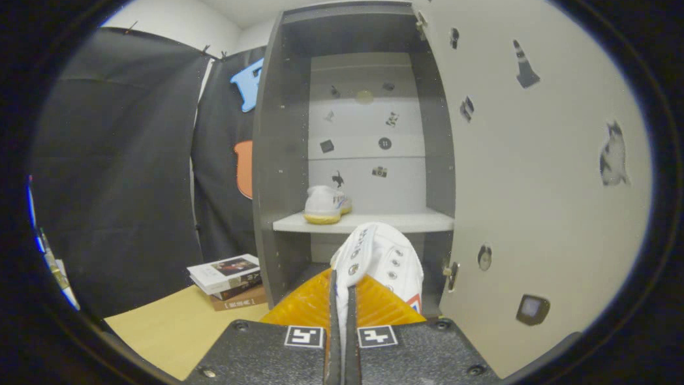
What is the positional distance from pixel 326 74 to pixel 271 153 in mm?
440

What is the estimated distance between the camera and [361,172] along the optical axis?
60.3 cm

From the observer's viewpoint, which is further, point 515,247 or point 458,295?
point 458,295

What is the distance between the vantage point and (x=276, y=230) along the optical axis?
0.390 m

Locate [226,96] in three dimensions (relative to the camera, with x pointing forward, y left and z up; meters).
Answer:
(0.898, 0.603, 0.582)

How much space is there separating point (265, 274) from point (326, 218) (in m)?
0.172

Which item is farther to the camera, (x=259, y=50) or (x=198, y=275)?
(x=259, y=50)

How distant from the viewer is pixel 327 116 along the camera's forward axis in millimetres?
614

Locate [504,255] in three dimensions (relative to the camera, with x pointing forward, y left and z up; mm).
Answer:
(167, -171, -76)

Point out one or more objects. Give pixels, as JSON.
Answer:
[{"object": "white canvas lace-up shoe", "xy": [380, 261]}, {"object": "white cabinet shelf", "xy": [370, 221]}]

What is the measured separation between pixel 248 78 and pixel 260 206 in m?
0.953

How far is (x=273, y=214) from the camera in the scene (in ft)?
1.292

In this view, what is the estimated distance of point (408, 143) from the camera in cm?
57.9

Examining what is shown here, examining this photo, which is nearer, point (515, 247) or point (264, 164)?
point (515, 247)

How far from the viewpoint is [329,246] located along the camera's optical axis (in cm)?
59.3

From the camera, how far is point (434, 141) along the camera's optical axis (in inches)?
18.54

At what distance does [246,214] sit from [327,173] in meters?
0.467

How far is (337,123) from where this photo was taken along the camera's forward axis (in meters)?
0.610
